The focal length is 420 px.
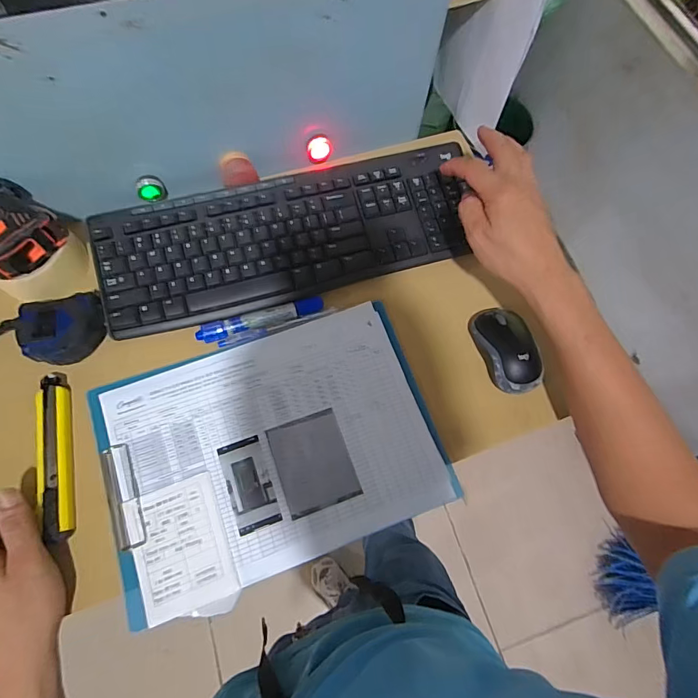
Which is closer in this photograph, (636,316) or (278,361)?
(278,361)

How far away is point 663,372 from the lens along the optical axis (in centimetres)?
136.5

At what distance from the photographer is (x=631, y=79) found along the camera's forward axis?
46.98 inches

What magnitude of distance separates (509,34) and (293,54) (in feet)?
0.745

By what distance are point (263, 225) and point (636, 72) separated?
51.26 inches

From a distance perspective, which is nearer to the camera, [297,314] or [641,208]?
[297,314]

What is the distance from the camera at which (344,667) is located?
400 mm

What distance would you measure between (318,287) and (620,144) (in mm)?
1322

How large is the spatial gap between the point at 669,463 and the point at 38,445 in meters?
0.556

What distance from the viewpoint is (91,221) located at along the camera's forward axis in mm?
457

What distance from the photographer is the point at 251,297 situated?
17.72 inches

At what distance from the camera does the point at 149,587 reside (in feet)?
1.217

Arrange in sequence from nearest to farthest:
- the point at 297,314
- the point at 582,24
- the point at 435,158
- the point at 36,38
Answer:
the point at 36,38 < the point at 297,314 < the point at 435,158 < the point at 582,24

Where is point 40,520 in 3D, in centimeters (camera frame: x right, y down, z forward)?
(-27.0, 15.0, 36.9)

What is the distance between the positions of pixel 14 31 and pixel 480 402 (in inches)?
19.81

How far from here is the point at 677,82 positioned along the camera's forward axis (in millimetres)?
1075

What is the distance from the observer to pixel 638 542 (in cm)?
38.3

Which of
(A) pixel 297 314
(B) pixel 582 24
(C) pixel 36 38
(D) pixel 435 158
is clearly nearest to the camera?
(C) pixel 36 38

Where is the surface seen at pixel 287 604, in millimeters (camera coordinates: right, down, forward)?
(-201, 834, 1374)

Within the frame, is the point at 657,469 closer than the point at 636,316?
Yes

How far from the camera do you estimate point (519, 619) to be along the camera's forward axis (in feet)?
4.508

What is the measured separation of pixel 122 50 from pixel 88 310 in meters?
0.234

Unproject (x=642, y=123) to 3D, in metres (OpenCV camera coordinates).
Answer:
(0.837, -0.644, 1.205)
